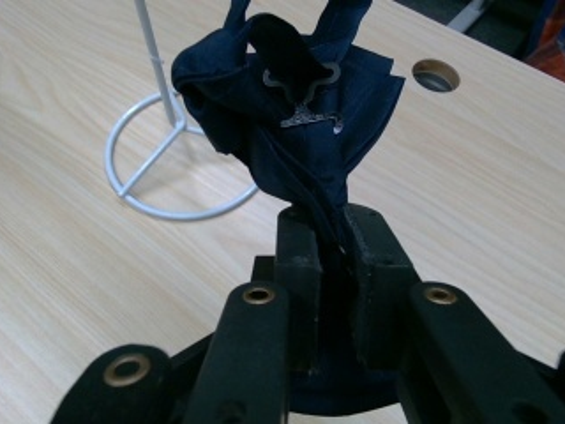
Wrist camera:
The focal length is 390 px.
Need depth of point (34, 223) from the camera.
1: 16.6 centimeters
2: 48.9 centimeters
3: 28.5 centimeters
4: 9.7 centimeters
3
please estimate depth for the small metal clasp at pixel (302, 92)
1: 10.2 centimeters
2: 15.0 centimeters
1
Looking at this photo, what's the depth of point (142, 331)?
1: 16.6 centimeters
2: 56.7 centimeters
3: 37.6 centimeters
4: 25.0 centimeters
4
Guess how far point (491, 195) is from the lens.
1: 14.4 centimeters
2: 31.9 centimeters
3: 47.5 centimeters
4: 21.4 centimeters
2
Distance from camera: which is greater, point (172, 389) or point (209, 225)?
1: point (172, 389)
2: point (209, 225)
2
